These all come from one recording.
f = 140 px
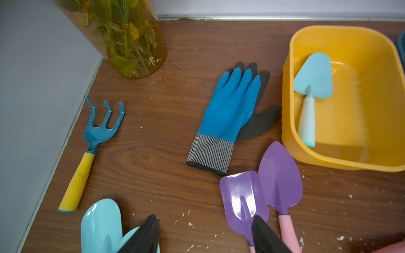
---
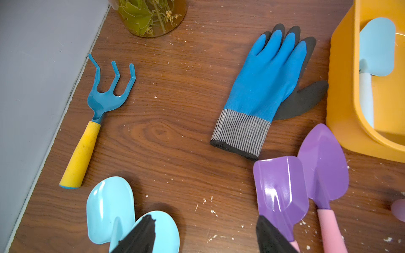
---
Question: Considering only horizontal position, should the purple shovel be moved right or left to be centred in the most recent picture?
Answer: left

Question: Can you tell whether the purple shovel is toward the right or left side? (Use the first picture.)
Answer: right

